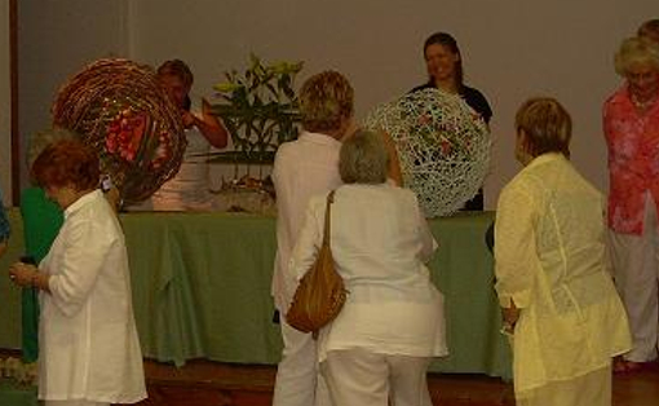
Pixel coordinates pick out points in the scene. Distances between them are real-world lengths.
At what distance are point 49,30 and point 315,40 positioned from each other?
1706 millimetres

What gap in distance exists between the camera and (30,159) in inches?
217

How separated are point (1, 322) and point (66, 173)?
2.33 metres

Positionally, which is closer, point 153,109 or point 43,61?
point 153,109

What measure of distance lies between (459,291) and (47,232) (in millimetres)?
1624

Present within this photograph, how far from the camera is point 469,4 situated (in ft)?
32.2

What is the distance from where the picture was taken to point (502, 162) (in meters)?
9.75

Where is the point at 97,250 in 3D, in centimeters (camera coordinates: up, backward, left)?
(-14, -496, 70)

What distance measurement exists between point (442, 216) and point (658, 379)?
3.55 ft

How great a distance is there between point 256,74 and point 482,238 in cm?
135

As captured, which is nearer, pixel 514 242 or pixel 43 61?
pixel 514 242

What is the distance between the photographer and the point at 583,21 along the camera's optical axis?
31.2ft

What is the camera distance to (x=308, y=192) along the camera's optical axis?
18.3ft

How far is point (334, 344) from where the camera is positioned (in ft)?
16.4

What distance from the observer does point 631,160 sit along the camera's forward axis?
21.1 ft

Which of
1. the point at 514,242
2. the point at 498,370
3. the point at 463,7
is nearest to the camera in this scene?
the point at 514,242

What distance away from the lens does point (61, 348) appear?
16.5 ft

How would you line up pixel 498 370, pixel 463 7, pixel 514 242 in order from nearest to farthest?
pixel 514 242 < pixel 498 370 < pixel 463 7

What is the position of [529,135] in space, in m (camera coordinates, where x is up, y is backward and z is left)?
(0.21, -5.00, -0.61)

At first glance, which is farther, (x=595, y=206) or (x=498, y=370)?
(x=498, y=370)

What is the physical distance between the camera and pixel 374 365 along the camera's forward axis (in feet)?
16.4

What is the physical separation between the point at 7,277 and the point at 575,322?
3.08 m

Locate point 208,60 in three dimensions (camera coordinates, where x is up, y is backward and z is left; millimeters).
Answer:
(913, -10540, 773)
